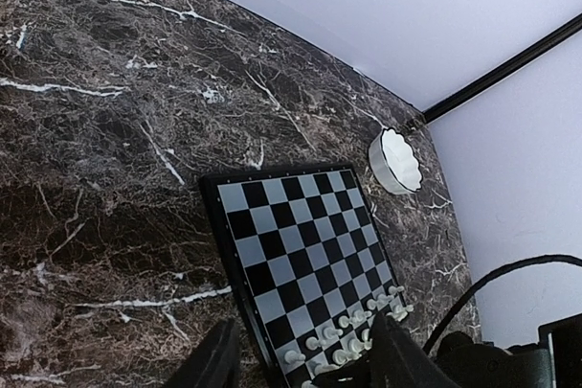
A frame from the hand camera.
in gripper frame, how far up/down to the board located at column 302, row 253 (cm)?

18.1 cm down

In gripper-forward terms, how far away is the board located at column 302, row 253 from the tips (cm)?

25.3 cm

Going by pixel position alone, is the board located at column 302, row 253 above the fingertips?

yes

